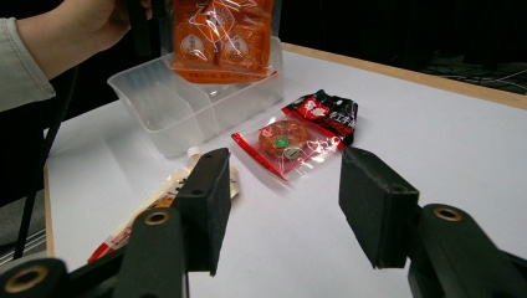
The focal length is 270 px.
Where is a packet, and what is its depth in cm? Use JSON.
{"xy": [291, 143], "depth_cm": 31.2}
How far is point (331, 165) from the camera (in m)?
0.303
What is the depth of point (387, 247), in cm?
7.4
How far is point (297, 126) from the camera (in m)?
0.336
